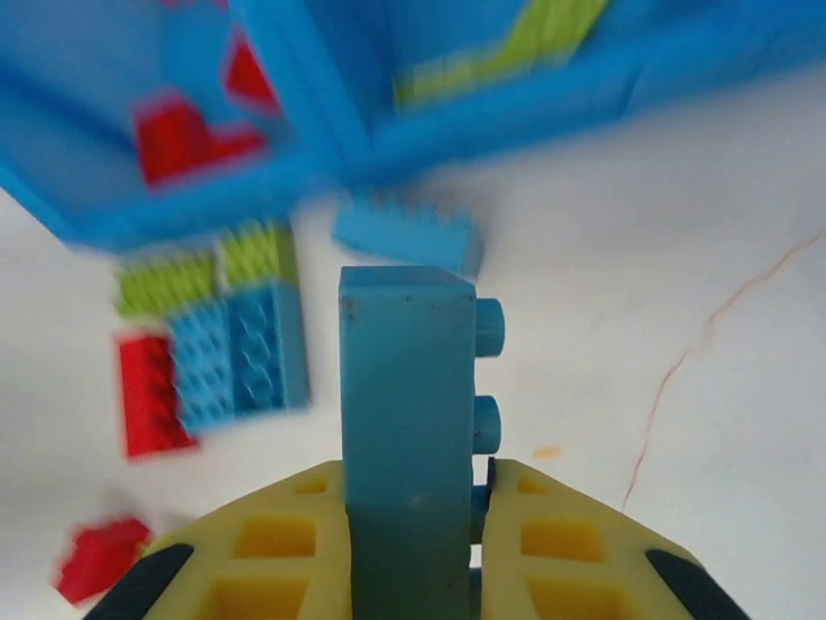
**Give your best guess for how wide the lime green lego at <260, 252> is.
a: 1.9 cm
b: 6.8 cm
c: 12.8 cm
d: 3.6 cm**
d

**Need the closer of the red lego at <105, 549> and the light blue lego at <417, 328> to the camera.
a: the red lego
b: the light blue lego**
b

